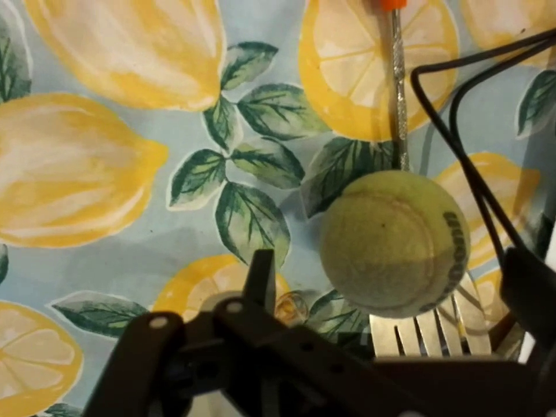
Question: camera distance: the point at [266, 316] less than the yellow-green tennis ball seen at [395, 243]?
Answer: Yes.

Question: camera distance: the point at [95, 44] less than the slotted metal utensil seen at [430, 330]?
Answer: Yes.

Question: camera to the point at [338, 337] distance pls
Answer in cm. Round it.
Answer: 24 centimeters.

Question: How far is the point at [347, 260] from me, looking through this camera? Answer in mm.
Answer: 171 millimeters.

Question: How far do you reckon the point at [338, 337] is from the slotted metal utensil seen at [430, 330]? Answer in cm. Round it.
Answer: 5 centimeters.

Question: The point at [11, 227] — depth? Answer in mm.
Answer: 199 millimeters.

